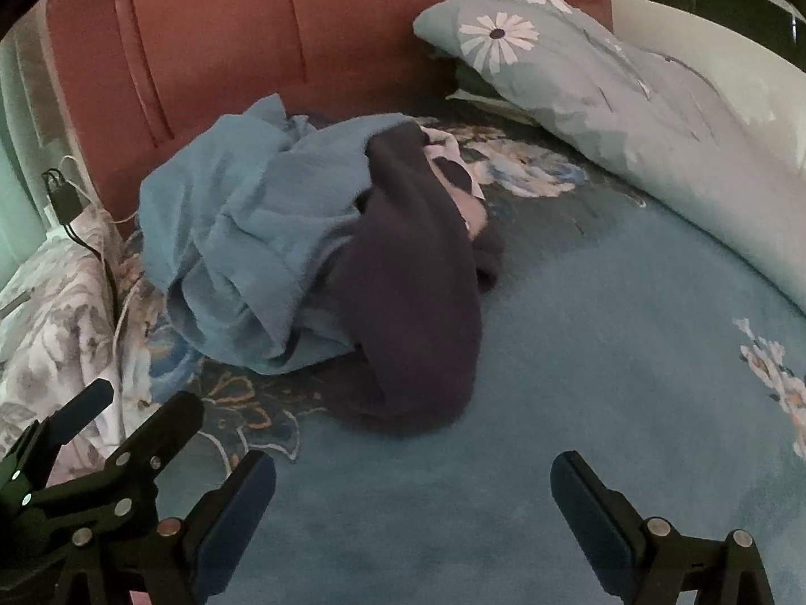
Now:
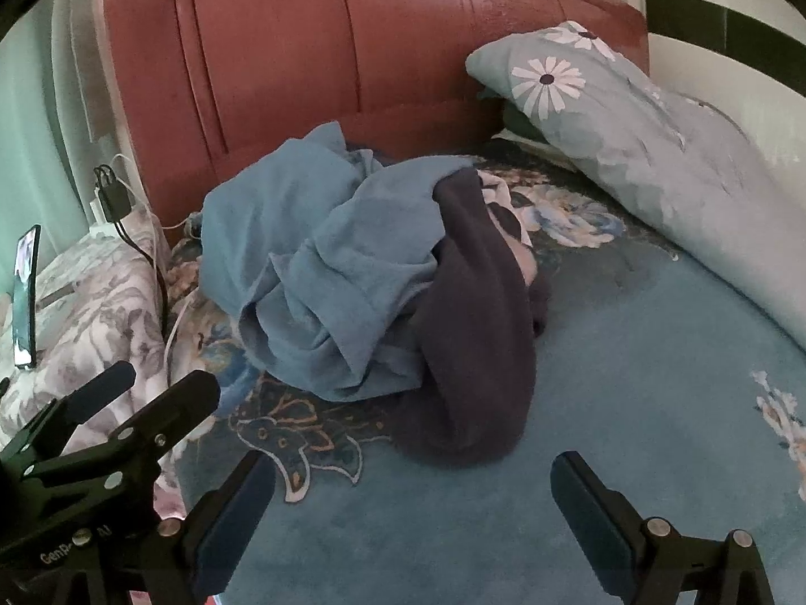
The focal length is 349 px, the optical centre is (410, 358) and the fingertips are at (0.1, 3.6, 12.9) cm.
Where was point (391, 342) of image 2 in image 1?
[315, 305]
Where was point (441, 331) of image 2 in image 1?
[362, 286]
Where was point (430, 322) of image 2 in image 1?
[348, 278]
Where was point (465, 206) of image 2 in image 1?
[400, 159]
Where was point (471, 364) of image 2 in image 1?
[398, 321]
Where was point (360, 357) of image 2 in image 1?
[279, 323]
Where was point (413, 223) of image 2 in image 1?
[333, 176]
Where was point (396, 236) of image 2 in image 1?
[311, 190]
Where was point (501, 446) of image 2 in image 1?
[445, 412]
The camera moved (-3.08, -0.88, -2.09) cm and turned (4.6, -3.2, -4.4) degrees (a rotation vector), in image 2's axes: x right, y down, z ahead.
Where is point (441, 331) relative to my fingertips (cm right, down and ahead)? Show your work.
Match in image 1: (362, 286)
Lens distortion: small
Corrected for the turn = (362, 286) rotated by (-4.6, 3.2, 4.4) degrees = (387, 312)
Disparity in x = 387 − 441 = -54 px
Pixels from centre = 387 − 410 = -23 px
Depth = (focal length × move right − pixels from centre × move ahead) ÷ disparity = (349 × (-3.08) − (-23) × (-2.09)) ÷ (-54) = (-1074.92 − 48.07) ÷ (-54) = -1122.99 ÷ (-54) = 20.8 cm
Right of the camera = (x − centre x) × depth ÷ focal length = (441 − 410) × 20.8 ÷ 349 = 1.8 cm
Down from the camera = (y − centre y) × depth ÷ focal length = (331 − 358) × 20.8 ÷ 349 = -1.6 cm
Offset = (right, down, depth) − fingertips = (1.8, -1.6, 20.8) − (0.1, 3.6, 12.9) = (1.7, -5.2, 7.9) cm
Between the fingers? no
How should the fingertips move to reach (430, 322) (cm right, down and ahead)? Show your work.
Match in image 1: (348, 278)
Lens distortion: small
Corrected for the turn = (348, 278) rotated by (-4.6, 3.2, 4.4) degrees = (374, 304)
Disparity in x = 374 − 430 = -56 px
Pixels from centre = 374 − 410 = -36 px
Depth = (focal length × move right − pixels from centre × move ahead) ÷ disparity = (349 × (-3.08) − (-36) × (-2.09)) ÷ (-56) = (-1074.92 − 75.24) ÷ (-56) = -1150.16 ÷ (-56) = 20.5 cm
Right of the camera = (x − centre x) × depth ÷ focal length = (430 − 410) × 20.5 ÷ 349 = 1.2 cm
Down from the camera = (y − centre y) × depth ÷ focal length = (322 − 358) × 20.5 ÷ 349 = -2.1 cm
Offset = (right, down, depth) − fingertips = (1.2, -2.1, 20.5) − (0.1, 3.6, 12.9) = (1.1, -5.7, 7.6) cm
Between the fingers? no
